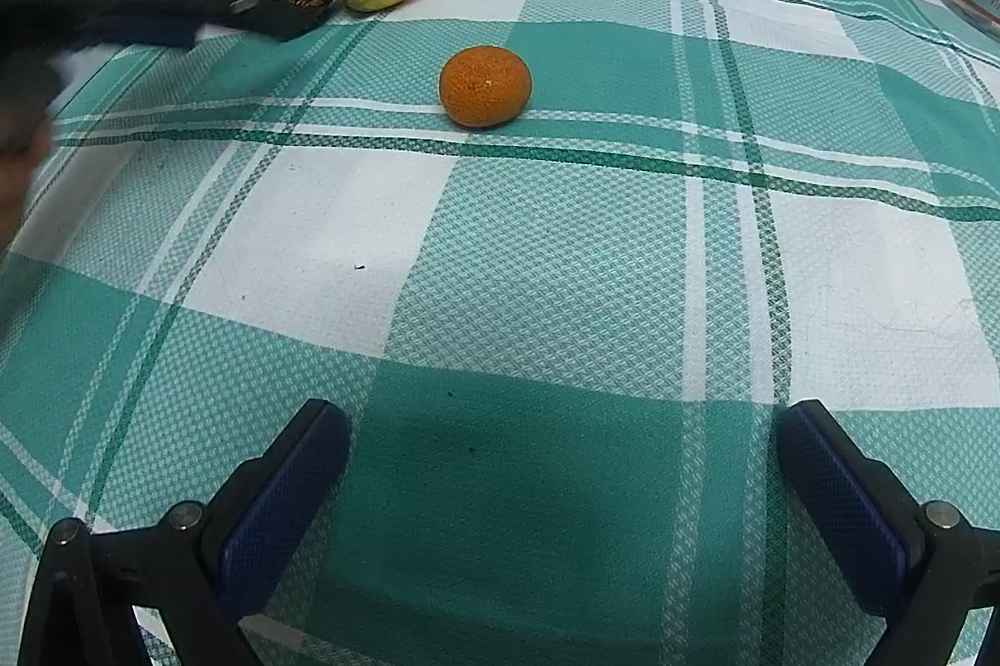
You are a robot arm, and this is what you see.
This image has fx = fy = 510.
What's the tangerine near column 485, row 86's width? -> around 3.2 centimeters
